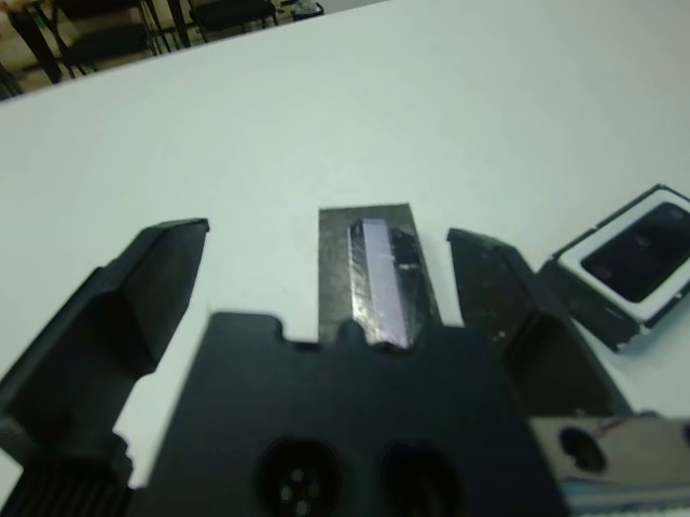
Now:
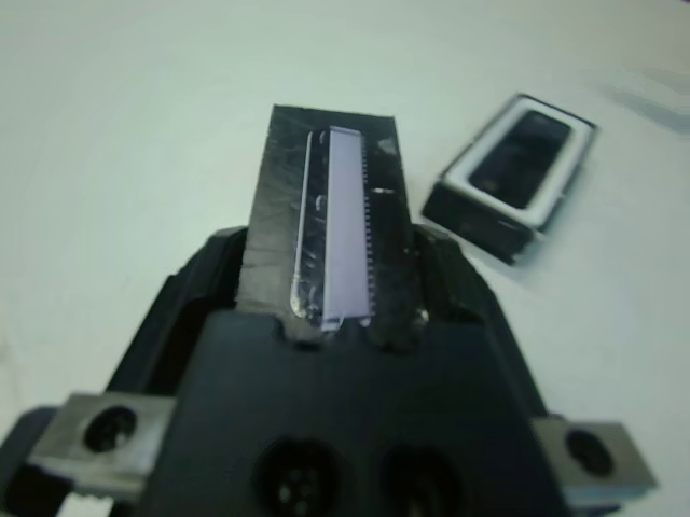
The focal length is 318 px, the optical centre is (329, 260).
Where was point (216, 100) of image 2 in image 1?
[358, 166]
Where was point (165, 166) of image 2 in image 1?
[316, 217]
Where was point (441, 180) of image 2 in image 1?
[554, 259]
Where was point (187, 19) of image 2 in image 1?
[345, 96]
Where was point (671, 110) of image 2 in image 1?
out of view
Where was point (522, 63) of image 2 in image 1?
[671, 137]
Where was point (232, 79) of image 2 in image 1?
[373, 148]
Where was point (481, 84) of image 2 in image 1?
[618, 159]
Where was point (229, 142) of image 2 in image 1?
[364, 202]
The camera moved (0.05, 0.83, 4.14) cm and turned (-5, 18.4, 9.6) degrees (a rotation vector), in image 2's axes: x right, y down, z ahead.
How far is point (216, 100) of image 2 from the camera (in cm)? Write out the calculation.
Match in image 1: (358, 166)
Lens distortion: small
Corrected for the turn = (358, 166) rotated by (5, -18.4, -9.6) degrees = (234, 136)
Shift in y = 136 - 100 = 36 px
Pixels from centre = 136 - 260 = -124 px
Depth = (focal length × move down - pixels from centre × move ahead) / shift = (318 × 0.83 - (-124) × 4.14) / 36 = (263.94 - (-513.36)) / 36 = 777.3 / 36 = 21.6 cm
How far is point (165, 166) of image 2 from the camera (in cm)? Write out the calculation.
Match in image 1: (316, 217)
Lens distortion: small
Corrected for the turn = (316, 217) rotated by (5, -18.4, -9.6) degrees = (197, 196)
Shift in x = 197 - 165 = 32 px
Pixels from centre = 197 - 329 = -132 px
Depth = (focal length × move right - pixels from centre × move ahead) / shift = (318 × 0.05 - (-132) × 4.14) / 32 = (15.9 - (-546.48)) / 32 = 562.38 / 32 = 17.6 cm
